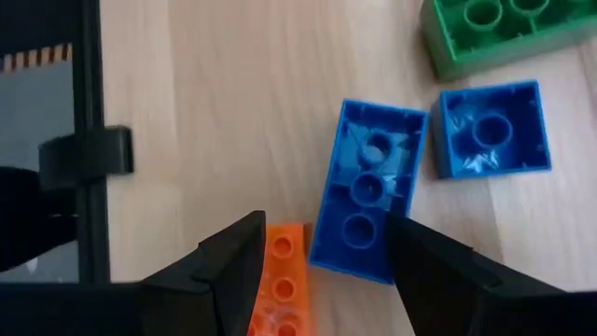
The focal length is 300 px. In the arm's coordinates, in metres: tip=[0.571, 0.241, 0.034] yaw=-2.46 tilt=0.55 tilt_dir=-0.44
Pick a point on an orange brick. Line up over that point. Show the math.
Orange brick: pixel (282, 274)
Going straight down, the gripper lands at: (332, 219)
Gap right in the picture ≈ -0.020 m
Gap up in the picture ≈ -0.022 m
Picture right, in the arm's axes = (cos(yaw), sin(yaw)) = (cos(-2.46), sin(-2.46)) = (-0.777, -0.630)
Picture up, in the arm's axes = (-sin(yaw), cos(yaw)) = (0.630, -0.777)
Move = gap right · picture right + gap up · picture up = -0.020 · (-0.777, -0.630) + (-0.022) · (0.630, -0.777) = (0.002, 0.030) m
Goal = tip + move = (0.571, 0.241) + (0.002, 0.030) = (0.573, 0.271) m
Length of the move = √(0.002² + 0.030²) = 0.030 m
Lined up before moving (within 0.02 m)? 0.030 ≥ 0.02, so no
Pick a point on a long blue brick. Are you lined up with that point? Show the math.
Long blue brick: pixel (368, 200)
Going straight down, the gripper lands at: (332, 219)
Gap right in the picture ≈ 0.013 m
Gap up in the picture ≈ 0.007 m
Picture right, in the arm's axes = (cos(yaw), sin(yaw)) = (cos(-2.46), sin(-2.46)) = (-0.777, -0.630)
Picture up, in the arm's axes = (-sin(yaw), cos(yaw)) = (0.630, -0.777)
Move = gap right · picture right + gap up · picture up = 0.013 · (-0.777, -0.630) + 0.007 · (0.630, -0.777) = (-0.006, -0.014) m
Goal = tip + move = (0.571, 0.241) + (-0.006, -0.014) = (0.565, 0.227) m
Length of the move = √((-0.006)² + (-0.014)²) = 0.015 m
Lined up (within 0.02 m)? 0.015 < 0.02, so yes
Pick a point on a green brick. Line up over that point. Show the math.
Green brick: pixel (494, 33)
Going straight down, the gripper lands at: (332, 219)
Gap right in the picture ≈ 0.062 m
Gap up in the picture ≈ 0.070 m
Picture right, in the arm's axes = (cos(yaw), sin(yaw)) = (cos(-2.46), sin(-2.46)) = (-0.777, -0.630)
Picture up, in the arm's axes = (-sin(yaw), cos(yaw)) = (0.630, -0.777)
Move = gap right · picture right + gap up · picture up = 0.062 · (-0.777, -0.630) + 0.070 · (0.630, -0.777) = (-0.004, -0.093) m
Goal = tip + move = (0.571, 0.241) + (-0.004, -0.093) = (0.567, 0.148) m
Length of the move = √((-0.004)² + (-0.093)²) = 0.093 m
Lined up before moving (within 0.02 m)? 0.093 ≥ 0.02, so no
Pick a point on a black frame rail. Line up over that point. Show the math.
Black frame rail: pixel (89, 140)
Going straight down, the gripper lands at: (332, 219)
Gap right in the picture ≈ -0.134 m
Gap up in the picture ≈ 0.040 m
Picture right, in the arm's axes = (cos(yaw), sin(yaw)) = (cos(-2.46), sin(-2.46)) = (-0.777, -0.630)
Picture up, in the arm's axes = (-sin(yaw), cos(yaw)) = (0.630, -0.777)
Move = gap right · picture right + gap up · picture up = -0.134 · (-0.777, -0.630) + 0.040 · (0.630, -0.777) = (0.129, 0.053) m
Goal = tip + move = (0.571, 0.241) + (0.129, 0.053) = (0.700, 0.294) m
Length of the move = √(0.129² + 0.053²) = 0.139 m
Lined up before moving (within 0.02 m)? 0.139 ≥ 0.02, so no
